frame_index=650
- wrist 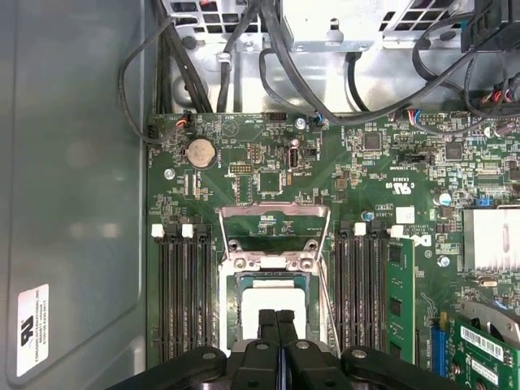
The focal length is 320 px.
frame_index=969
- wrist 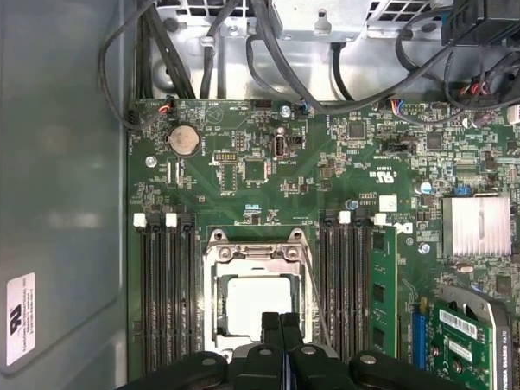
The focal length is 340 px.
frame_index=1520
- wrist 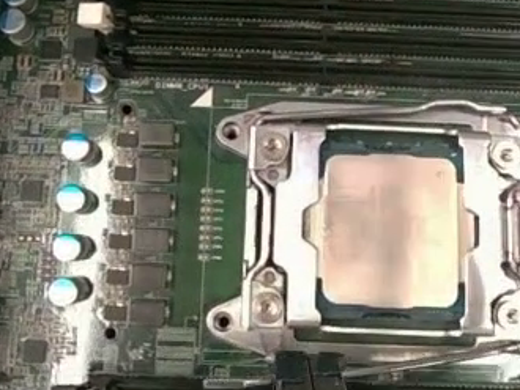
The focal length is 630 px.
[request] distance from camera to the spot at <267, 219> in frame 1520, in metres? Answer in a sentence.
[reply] From the look of it, the spot at <267, 219> in frame 1520 is 0.182 meters from the camera.
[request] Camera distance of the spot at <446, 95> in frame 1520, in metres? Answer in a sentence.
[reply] The spot at <446, 95> in frame 1520 appears at a camera distance of 0.190 meters.
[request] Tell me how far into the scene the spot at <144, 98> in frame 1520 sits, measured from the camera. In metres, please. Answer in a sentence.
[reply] Relative to the camera, the spot at <144, 98> in frame 1520 sits at a depth of 0.190 meters.
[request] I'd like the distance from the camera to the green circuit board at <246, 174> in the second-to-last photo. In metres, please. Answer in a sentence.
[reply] From where the picture was taken, the green circuit board at <246, 174> in the second-to-last photo is about 0.242 meters away.
